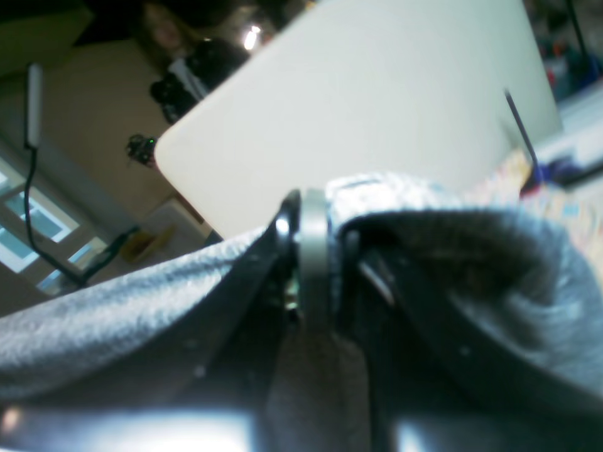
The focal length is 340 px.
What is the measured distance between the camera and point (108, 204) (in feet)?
12.412

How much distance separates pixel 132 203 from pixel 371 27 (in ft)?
12.493

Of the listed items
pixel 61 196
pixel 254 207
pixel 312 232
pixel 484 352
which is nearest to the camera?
pixel 484 352

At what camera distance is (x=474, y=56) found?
593mm

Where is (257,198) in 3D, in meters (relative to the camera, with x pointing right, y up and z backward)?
(-0.100, 0.063, -0.807)

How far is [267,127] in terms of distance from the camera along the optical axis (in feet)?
2.318

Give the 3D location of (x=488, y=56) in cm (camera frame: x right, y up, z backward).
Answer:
(33.5, 30.3, -59.1)

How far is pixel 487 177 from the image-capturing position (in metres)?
0.678

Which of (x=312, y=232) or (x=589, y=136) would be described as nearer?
(x=312, y=232)

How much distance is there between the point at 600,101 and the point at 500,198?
26.1 cm

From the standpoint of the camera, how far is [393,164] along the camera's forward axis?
72.0 cm

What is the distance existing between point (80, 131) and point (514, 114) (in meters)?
4.165

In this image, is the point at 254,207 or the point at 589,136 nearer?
the point at 589,136

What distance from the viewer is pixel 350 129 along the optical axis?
0.690 m

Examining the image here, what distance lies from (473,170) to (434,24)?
0.294m

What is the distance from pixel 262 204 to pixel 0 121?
397.8 cm

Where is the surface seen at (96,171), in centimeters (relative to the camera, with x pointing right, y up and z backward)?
(-214.1, 57.7, -375.9)

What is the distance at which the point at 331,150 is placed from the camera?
72.1cm

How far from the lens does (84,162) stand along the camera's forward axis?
3716mm

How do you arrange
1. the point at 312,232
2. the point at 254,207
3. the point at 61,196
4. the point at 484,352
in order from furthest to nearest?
the point at 61,196 > the point at 254,207 > the point at 312,232 > the point at 484,352

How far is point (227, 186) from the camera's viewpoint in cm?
79.4

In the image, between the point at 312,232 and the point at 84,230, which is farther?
the point at 84,230

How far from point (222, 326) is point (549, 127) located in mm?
791
